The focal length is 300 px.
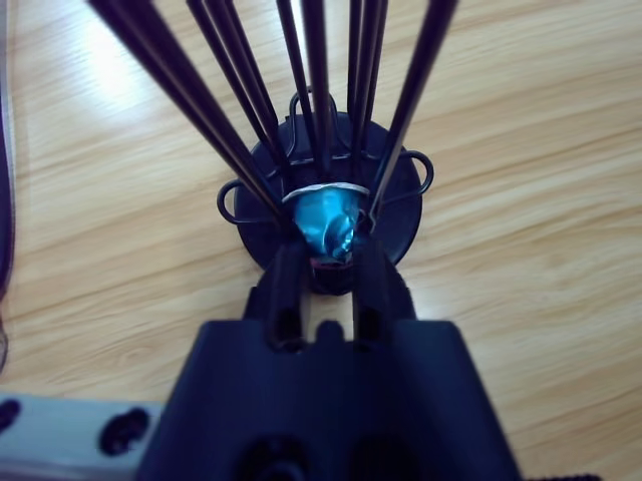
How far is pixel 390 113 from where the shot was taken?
0.619ft

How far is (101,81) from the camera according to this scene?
0.199 meters

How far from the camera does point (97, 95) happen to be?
19.7cm

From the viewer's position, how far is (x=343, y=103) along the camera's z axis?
0.189m

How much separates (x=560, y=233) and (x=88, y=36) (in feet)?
1.115

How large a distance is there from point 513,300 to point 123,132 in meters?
0.263

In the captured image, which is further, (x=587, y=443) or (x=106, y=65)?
(x=106, y=65)

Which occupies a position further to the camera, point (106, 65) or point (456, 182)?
point (106, 65)

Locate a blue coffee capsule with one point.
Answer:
[326, 221]

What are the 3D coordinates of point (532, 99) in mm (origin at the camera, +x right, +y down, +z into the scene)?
(127, -97, 185)

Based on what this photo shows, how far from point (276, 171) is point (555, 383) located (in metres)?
0.196

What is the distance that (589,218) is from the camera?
0.573 ft

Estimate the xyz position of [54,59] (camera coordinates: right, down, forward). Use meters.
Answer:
(-0.196, -0.139, 0.203)

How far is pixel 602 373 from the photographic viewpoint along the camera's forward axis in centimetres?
16.3

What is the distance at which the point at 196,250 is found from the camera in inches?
7.14

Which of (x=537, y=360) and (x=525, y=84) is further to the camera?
(x=525, y=84)

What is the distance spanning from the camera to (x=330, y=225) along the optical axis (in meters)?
0.111

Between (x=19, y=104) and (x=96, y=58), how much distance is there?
0.212 ft
